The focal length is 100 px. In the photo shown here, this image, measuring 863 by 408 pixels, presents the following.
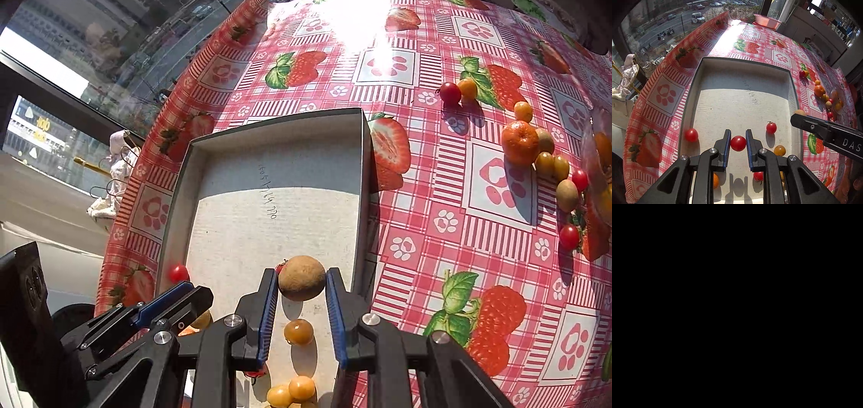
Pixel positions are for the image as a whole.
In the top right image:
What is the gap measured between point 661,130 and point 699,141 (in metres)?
0.09

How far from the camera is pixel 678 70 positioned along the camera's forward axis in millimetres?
183

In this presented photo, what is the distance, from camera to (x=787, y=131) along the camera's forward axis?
0.18 meters

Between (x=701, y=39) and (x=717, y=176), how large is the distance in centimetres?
34.5

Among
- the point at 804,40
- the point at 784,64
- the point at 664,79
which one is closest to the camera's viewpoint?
the point at 664,79

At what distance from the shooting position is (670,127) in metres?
0.15

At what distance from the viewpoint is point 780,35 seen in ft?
1.19

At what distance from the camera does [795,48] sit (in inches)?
13.20

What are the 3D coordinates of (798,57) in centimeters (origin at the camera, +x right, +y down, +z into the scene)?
(24.9, -20.5, 30.7)

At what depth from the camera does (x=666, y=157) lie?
128 mm

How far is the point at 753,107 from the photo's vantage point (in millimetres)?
188

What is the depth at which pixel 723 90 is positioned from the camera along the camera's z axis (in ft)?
0.63

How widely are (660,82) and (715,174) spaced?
0.659 feet

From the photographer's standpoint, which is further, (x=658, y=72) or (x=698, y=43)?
(x=698, y=43)

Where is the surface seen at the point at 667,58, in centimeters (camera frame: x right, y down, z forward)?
(-14.7, -10.1, 14.1)

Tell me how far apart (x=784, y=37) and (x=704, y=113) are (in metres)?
0.52
